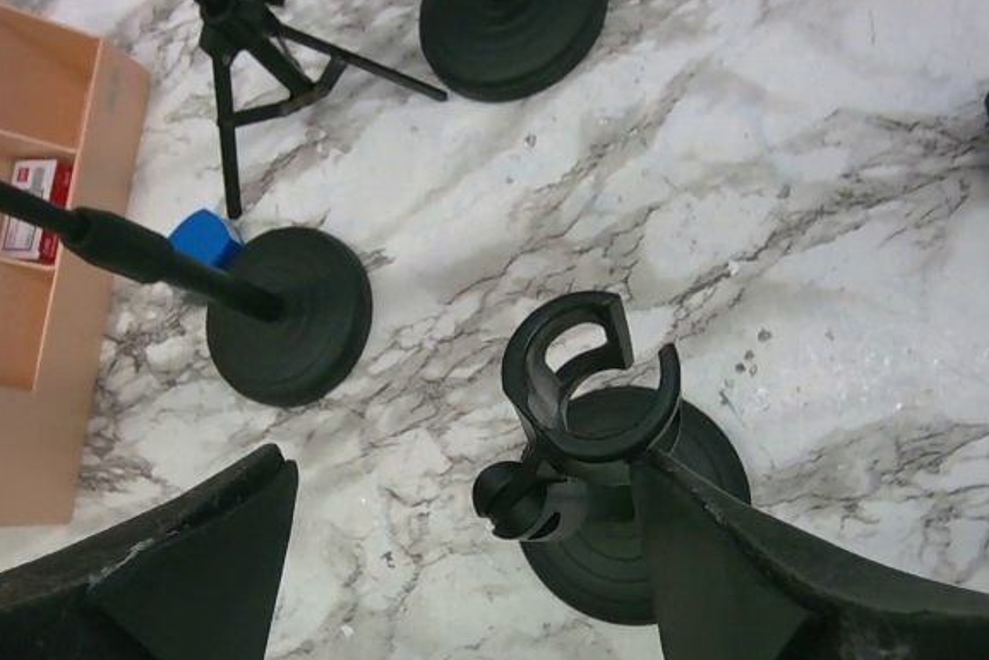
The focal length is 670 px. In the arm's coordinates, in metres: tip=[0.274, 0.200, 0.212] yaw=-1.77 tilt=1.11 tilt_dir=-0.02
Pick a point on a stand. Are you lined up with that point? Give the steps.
Stand: pixel (506, 28)
Spot straight below the gripper: (501, 476)
Offset right in the picture ≈ -0.042 m
Offset up in the picture ≈ 0.260 m
Picture right, in the arm's axes = (cos(yaw), sin(yaw)) = (cos(-1.77), sin(-1.77)) = (-0.198, -0.980)
Picture up, in the arm's axes = (-sin(yaw), cos(yaw)) = (0.980, -0.198)
Move = offset right * picture right + offset up * picture up = -0.042 * (-0.198, -0.980) + 0.260 * (0.980, -0.198) = (0.263, -0.010) m
Goal = tip + move = (0.274, 0.200) + (0.263, -0.010) = (0.537, 0.190) m
Length of the move = sqrt(0.263^2 + (-0.010)^2) = 0.263 m
Lined up (within 0.02 m)? 0.263 >= 0.02, so no
